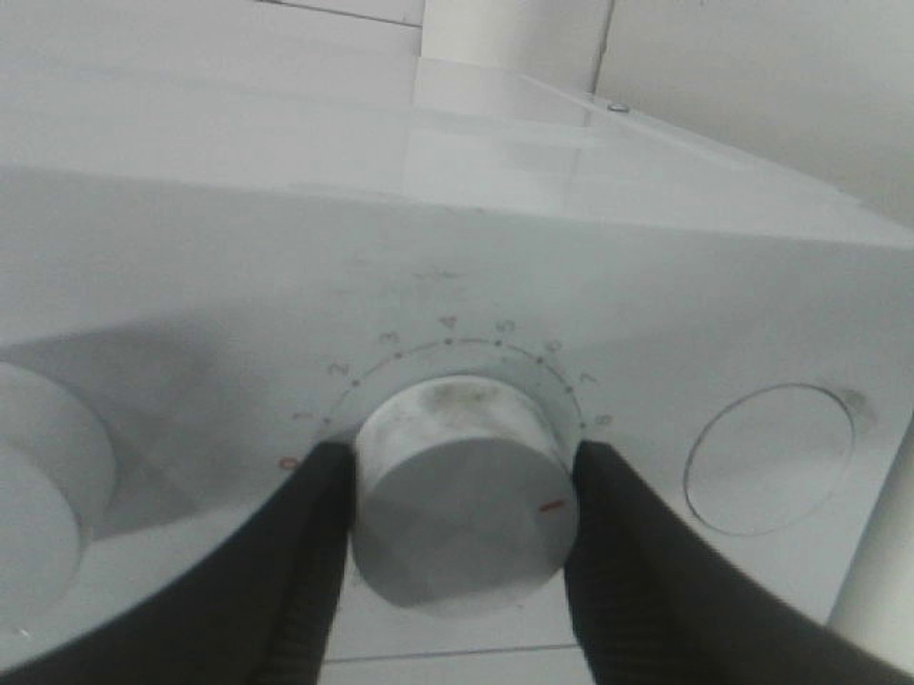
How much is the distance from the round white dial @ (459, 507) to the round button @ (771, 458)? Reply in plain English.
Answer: Roughly 2.5 inches in a straight line.
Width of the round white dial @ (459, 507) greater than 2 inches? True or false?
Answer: False
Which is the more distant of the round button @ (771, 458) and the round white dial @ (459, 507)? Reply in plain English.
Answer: That's the round button.
